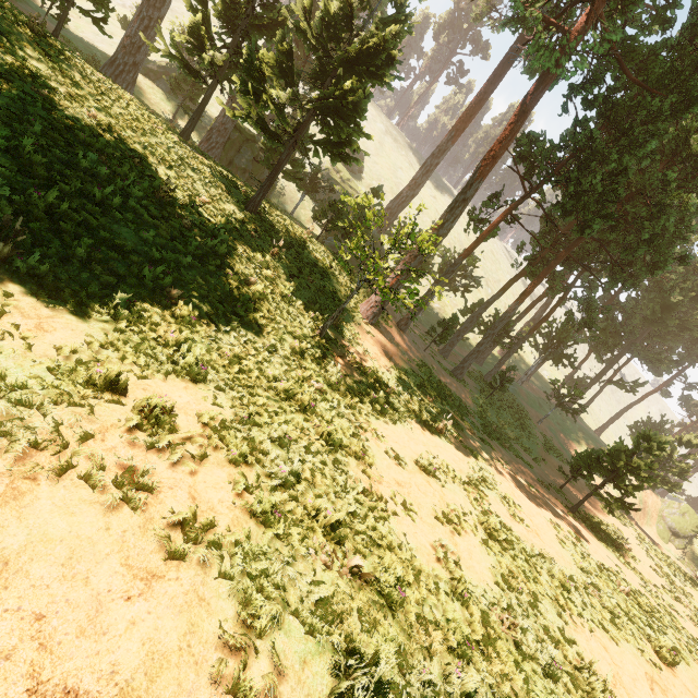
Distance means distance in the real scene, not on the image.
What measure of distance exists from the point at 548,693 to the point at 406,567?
9.55 ft

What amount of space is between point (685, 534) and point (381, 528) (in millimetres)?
52506

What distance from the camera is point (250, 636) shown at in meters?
3.62

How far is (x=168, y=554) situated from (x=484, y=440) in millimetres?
17882

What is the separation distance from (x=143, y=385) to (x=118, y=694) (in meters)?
4.05

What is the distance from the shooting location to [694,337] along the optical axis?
4153 cm

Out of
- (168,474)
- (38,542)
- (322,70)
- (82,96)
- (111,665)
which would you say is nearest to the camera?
(111,665)

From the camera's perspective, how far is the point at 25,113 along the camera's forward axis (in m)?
9.05

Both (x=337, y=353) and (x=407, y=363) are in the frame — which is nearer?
(x=337, y=353)

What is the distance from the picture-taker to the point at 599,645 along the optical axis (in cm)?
786

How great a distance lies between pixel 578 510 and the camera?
21.1 metres

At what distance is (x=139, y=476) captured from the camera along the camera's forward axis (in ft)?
13.8

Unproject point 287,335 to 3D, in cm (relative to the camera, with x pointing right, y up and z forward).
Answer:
(-200, 44, 1134)

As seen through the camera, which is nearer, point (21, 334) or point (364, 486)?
point (21, 334)

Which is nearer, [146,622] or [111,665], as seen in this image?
[111,665]

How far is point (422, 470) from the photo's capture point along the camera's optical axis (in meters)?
10.1

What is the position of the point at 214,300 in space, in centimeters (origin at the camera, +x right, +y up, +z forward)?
(-372, 134, 963)

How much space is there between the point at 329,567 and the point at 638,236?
30.7 meters

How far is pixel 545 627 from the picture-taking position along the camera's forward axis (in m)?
7.06

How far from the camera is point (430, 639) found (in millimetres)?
5004

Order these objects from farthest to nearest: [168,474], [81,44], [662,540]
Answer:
[662,540] → [81,44] → [168,474]

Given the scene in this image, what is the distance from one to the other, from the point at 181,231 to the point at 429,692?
1148 centimetres

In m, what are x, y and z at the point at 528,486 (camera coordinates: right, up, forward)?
(8.00, -6.16, 15.57)
